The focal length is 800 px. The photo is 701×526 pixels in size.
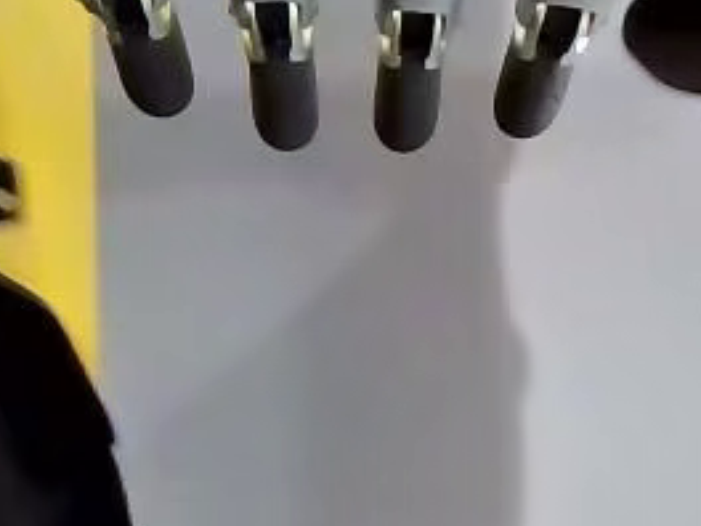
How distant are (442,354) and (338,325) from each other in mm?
93

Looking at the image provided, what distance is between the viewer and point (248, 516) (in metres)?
0.67

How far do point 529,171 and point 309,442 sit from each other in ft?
1.01

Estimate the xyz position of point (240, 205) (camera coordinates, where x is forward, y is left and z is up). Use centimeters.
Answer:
(70.2, 9.2, 4.8)

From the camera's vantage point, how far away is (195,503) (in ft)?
2.19

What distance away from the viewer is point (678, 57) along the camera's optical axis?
75 millimetres

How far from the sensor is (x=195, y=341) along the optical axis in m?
0.69

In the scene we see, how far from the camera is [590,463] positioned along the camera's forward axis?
2.228 feet

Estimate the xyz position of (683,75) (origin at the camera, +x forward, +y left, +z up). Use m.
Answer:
(0.077, -0.033, 0.019)

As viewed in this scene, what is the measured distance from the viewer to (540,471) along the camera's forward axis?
677 millimetres

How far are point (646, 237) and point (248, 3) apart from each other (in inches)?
24.31

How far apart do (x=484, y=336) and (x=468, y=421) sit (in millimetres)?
74

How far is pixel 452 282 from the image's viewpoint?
69.9 cm

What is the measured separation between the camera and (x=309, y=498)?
66.9cm

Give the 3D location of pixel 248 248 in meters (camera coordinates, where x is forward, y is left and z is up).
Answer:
(0.697, 0.085, 0.012)

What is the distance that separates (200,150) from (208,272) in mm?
106

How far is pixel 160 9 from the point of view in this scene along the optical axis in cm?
15.7
